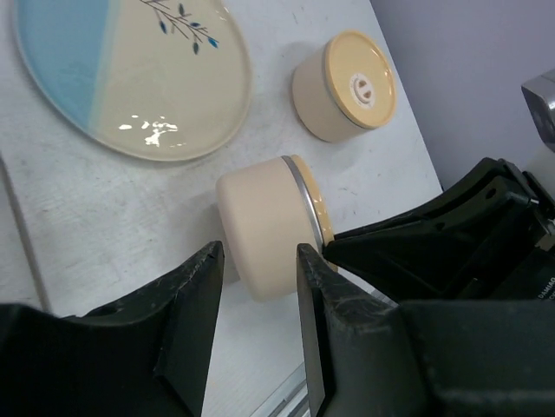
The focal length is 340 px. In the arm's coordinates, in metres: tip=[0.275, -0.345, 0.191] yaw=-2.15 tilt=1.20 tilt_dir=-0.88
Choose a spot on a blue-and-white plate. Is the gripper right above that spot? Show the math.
Blue-and-white plate: at (149, 74)
Where the gripper would land: (140, 266)
Error right in the image ≈ -0.011 m (measured parallel to the ground, though from here the point appears right of the landing spot)
Error up in the image ≈ 0.172 m
Image right, in the arm's axes = (cos(yaw), sin(yaw)) = (cos(-2.15), sin(-2.15)) = (-0.547, -0.837)
Image up, in the arm's axes = (-sin(yaw), cos(yaw)) = (0.837, -0.547)
Move = error right × image right + error up × image up = -0.011 × (-0.547, -0.837) + 0.172 × (0.837, -0.547) = (0.150, -0.085) m
Goal = tip + move = (0.275, -0.345) + (0.150, -0.085) = (0.425, -0.430) m
Distance to move = √(0.150² + (-0.085)²) = 0.172 m
Lined up (within 0.02 m)? 0.172 ≥ 0.02, so no
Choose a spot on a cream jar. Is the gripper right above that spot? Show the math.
Cream jar: at (343, 86)
Where the gripper would land: (140, 266)
Error right in the image ≈ 0.176 m
Error up in the image ≈ 0.196 m
Image right, in the arm's axes = (cos(yaw), sin(yaw)) = (cos(-2.15), sin(-2.15)) = (-0.547, -0.837)
Image up, in the arm's axes = (-sin(yaw), cos(yaw)) = (0.837, -0.547)
Move = error right × image right + error up × image up = 0.176 × (-0.547, -0.837) + 0.196 × (0.837, -0.547) = (0.068, -0.255) m
Goal = tip + move = (0.275, -0.345) + (0.068, -0.255) = (0.343, -0.600) m
Distance to move = √(0.068² + (-0.255)²) = 0.264 m
Lined up (within 0.02 m)? 0.264 ≥ 0.02, so no
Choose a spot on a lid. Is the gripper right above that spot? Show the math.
Lid: at (359, 74)
Where the gripper would land: (140, 266)
Error right in the image ≈ 0.203 m
Error up in the image ≈ 0.223 m
Image right, in the arm's axes = (cos(yaw), sin(yaw)) = (cos(-2.15), sin(-2.15)) = (-0.547, -0.837)
Image up, in the arm's axes = (-sin(yaw), cos(yaw)) = (0.837, -0.547)
Move = error right × image right + error up × image up = 0.203 × (-0.547, -0.837) + 0.223 × (0.837, -0.547) = (0.076, -0.292) m
Goal = tip + move = (0.275, -0.345) + (0.076, -0.292) = (0.351, -0.637) m
Distance to move = √(0.076² + (-0.292)²) = 0.302 m
Lined up (within 0.02 m)? 0.302 ≥ 0.02, so no
